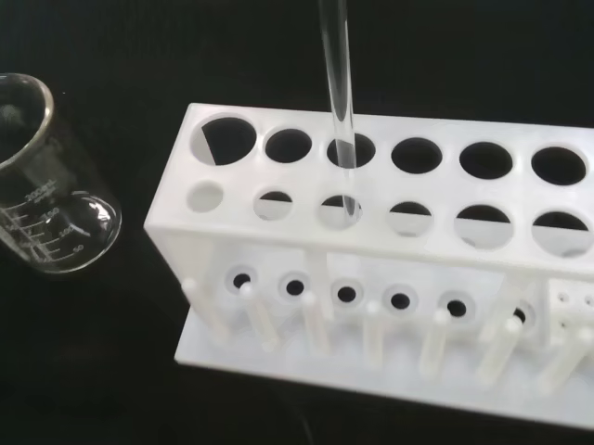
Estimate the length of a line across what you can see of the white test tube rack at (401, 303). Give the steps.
Real size ≈ 13.2 cm
Edge pixels: (365, 391), (382, 116)
Apparent size = √((382 - 365)² + (391 - 116)²) = 276 px
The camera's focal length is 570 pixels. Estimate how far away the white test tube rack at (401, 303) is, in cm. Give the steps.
Depth = focal length × real size / apparent size = 570 × 13.2 / 276 = 27.3 cm
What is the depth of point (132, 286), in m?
0.325
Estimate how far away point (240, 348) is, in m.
0.293
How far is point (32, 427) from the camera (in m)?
0.288
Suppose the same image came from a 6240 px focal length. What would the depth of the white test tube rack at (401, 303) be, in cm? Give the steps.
Depth = focal length × real size / apparent size = 6240 × 13.2 / 276 = 298.4 cm
